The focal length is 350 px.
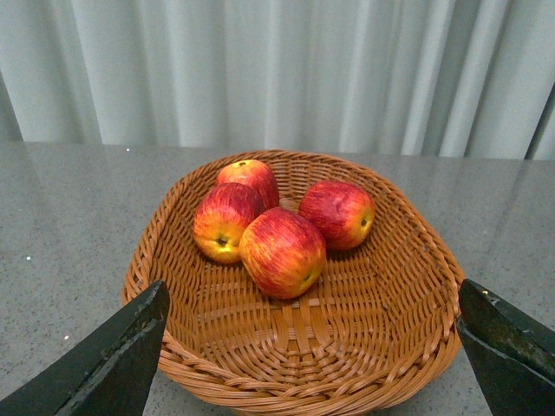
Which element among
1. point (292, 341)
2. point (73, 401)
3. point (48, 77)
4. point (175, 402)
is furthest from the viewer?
point (48, 77)

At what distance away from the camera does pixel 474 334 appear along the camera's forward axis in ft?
0.294

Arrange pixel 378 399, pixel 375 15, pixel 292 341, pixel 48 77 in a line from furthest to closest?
1. pixel 48 77
2. pixel 375 15
3. pixel 292 341
4. pixel 378 399

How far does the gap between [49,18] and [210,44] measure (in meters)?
0.280

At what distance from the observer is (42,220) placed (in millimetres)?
416

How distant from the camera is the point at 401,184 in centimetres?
53.8

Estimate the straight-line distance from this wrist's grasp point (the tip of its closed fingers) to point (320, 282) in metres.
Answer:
0.218

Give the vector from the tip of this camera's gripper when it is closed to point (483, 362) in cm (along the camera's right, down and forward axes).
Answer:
(4.3, 1.7, -1.5)

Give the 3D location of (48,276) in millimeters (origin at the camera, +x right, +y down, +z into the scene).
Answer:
(-218, 60, 328)

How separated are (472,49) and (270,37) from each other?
33.3cm

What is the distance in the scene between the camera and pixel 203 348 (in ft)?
0.801

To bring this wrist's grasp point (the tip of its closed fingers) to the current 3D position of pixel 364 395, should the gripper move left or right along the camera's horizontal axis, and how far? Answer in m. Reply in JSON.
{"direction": "right", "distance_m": 0.033}

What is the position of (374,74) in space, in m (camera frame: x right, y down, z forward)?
(0.167, -0.239, 0.595)

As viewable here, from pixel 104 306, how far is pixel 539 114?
740 millimetres

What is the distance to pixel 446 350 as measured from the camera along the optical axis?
185 millimetres

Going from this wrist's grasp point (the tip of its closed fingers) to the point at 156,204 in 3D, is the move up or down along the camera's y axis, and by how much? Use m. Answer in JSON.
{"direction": "up", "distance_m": 0.034}

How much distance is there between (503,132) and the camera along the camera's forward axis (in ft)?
2.087

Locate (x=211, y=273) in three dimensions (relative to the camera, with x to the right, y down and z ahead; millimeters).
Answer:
(-61, 56, 320)

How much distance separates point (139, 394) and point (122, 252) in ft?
1.013

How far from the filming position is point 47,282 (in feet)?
1.049

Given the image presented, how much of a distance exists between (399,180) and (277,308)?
352 millimetres

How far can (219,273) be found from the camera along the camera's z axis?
1.054ft

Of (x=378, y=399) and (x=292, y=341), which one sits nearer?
(x=378, y=399)

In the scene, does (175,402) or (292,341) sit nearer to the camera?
(175,402)

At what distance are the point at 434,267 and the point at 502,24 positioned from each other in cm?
52.6

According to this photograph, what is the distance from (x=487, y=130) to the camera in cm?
64.5

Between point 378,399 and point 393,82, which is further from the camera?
point 393,82
